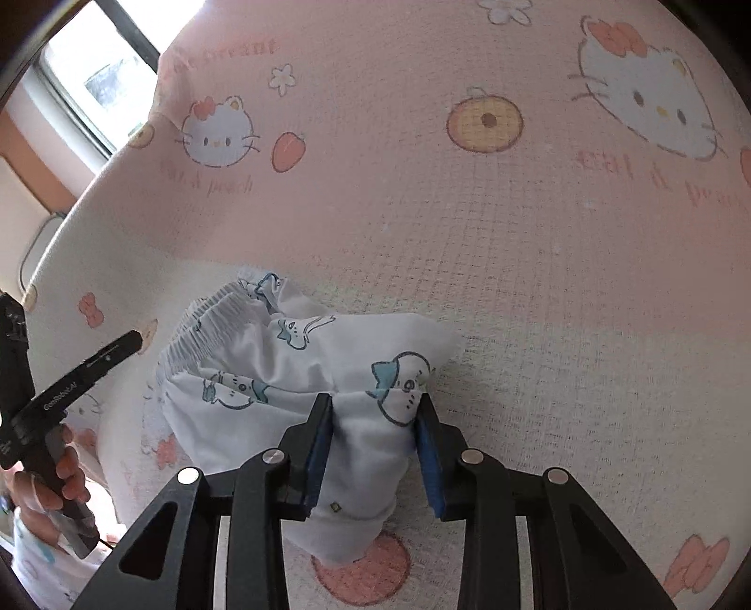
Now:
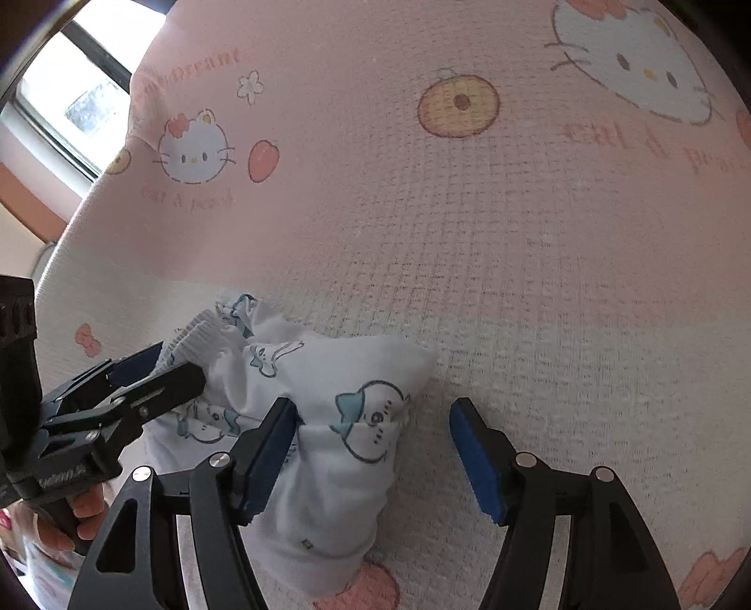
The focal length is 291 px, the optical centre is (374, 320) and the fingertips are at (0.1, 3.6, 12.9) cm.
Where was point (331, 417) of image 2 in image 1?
[366, 384]
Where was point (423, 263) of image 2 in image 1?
[445, 261]
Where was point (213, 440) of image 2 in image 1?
[241, 406]
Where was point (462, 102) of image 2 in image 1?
[489, 121]
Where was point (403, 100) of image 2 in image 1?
[435, 111]
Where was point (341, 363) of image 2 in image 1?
[375, 336]
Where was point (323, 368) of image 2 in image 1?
[356, 340]
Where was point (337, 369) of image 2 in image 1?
[371, 341]
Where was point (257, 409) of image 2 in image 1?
[286, 379]
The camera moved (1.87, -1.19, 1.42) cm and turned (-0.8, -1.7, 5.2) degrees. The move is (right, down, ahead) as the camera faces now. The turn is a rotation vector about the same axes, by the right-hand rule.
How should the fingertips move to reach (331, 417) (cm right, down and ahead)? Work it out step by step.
Match in image 1: (366, 384)
Lens distortion: small
Without the rotation = (366, 384) rotated by (0.8, 1.7, -5.2) degrees = (380, 380)
Parallax in x = 380 - 331 = 49 px
Pixels from centre = 380 - 374 = 6 px
Depth = (focal length * move right - pixels from centre * move ahead) / parallax = (291 * 1.87 - 6 * 1.42) / 49 = (544.17 - 8.52) / 49 = 535.65 / 49 = 10.9 cm
Right of the camera ≈ -1.7 cm
Down from the camera ≈ 3.8 cm
From the fingertips = (right, down, depth) - fingertips = (-1.7, 3.8, 10.9) - (0.1, 3.6, 12.9) = (-1.8, 0.2, -2.0) cm
Is that point where the fingertips would close? yes
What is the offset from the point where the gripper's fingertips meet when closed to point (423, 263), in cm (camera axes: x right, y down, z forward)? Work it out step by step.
Match in image 1: (445, 261)
Lens distortion: small
Without the rotation = (445, 261) rotated by (0.8, 1.7, -5.2) degrees = (449, 250)
Parallax in x = 449 - 423 = 26 px
Pixels from centre = 449 - 374 = 75 px
Depth = (focal length * move right - pixels from centre * move ahead) / parallax = (291 * 1.87 - 75 * 1.42) / 26 = (544.17 - 106.5) / 26 = 437.67 / 26 = 16.8 cm
Right of the camera = (x - centre x) * depth / focal length = (423 - 374) * 16.8 / 291 = 2.8 cm
Down from the camera = (y - centre y) * depth / focal length = (263 - 320) * 16.8 / 291 = -3.3 cm
From the fingertips = (right, down, depth) - fingertips = (2.8, -3.3, 16.8) - (0.1, 3.6, 12.9) = (2.7, -6.9, 3.9) cm
Is that point where the fingertips would close? no
